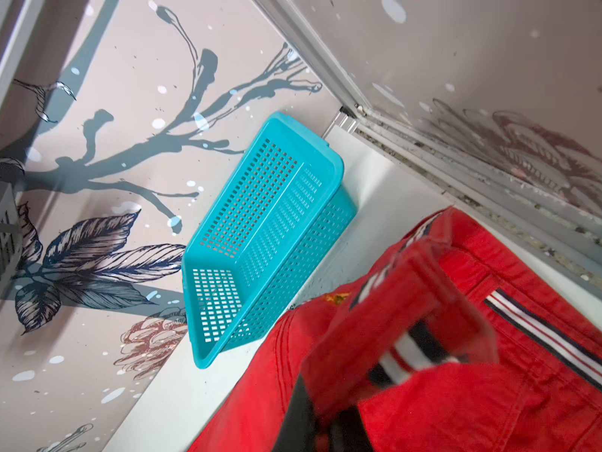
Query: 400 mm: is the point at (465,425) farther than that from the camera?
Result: Nope
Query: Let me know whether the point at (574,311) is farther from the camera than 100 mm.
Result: Yep
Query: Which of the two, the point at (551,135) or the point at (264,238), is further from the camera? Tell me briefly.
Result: I'd go with the point at (264,238).
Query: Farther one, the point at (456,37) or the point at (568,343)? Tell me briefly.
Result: My answer is the point at (568,343).
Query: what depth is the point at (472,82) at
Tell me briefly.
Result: Looks like 194 mm.
